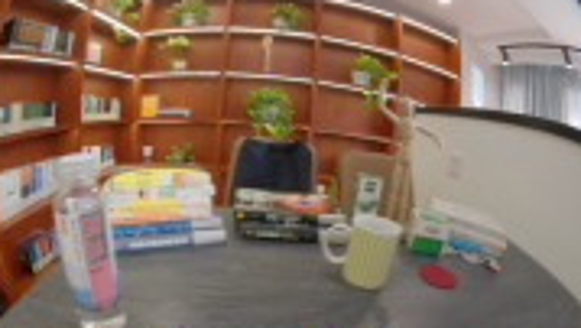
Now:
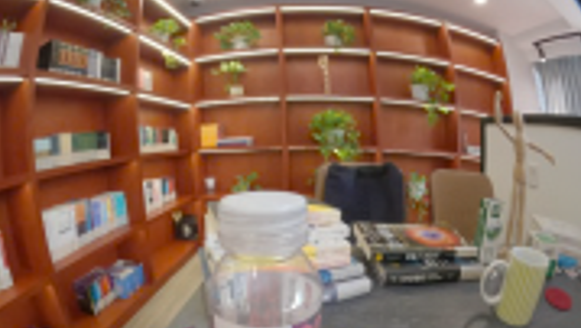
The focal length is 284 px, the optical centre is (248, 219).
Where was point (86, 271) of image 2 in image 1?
[28, 232]
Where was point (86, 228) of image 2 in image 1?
[28, 191]
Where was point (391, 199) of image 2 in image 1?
[298, 174]
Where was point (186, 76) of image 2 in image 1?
[134, 48]
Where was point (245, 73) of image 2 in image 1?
[190, 48]
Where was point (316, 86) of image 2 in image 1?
[257, 64]
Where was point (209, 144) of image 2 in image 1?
[148, 115]
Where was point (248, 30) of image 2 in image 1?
[199, 8]
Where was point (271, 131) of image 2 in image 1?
[208, 105]
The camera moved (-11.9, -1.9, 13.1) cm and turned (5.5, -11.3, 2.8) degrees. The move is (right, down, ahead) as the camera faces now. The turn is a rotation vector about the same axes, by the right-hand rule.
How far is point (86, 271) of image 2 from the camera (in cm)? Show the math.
In image 1: (28, 232)
Lens distortion: too large to triangulate
Depth by eye ≈ 157.9 cm
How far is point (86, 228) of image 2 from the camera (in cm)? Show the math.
In image 1: (28, 191)
Lens distortion: too large to triangulate
Depth by eye ≈ 142.4 cm
